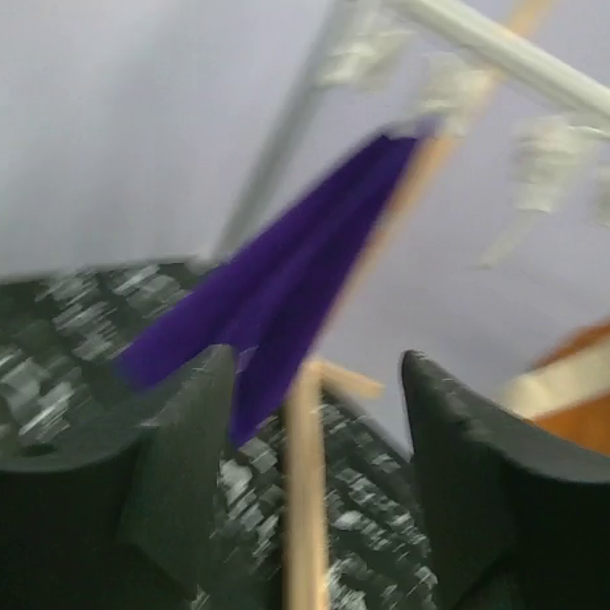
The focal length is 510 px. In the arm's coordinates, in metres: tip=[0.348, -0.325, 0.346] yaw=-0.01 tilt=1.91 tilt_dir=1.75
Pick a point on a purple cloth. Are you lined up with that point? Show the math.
Purple cloth: pixel (266, 304)
Where the gripper would land if lowered straight down: below the image
Gap right in the image ≈ 0.007 m
Gap up in the image ≈ 0.212 m
Image right, in the arm's axes = (cos(yaw), sin(yaw)) = (cos(-0.01), sin(-0.01)) = (1.000, -0.010)
Image up, in the arm's axes = (-sin(yaw), cos(yaw)) = (0.010, 1.000)
Move = gap right × image right + gap up × image up = 0.007 × (1.000, -0.010) + 0.212 × (0.010, 1.000) = (0.009, 0.212) m
Goal = tip + move = (0.348, -0.325) + (0.009, 0.212) = (0.357, -0.113) m
Length of the move = √(0.009² + 0.212²) = 0.212 m
Lined up (within 0.02 m)? 0.212 ≥ 0.02, so no
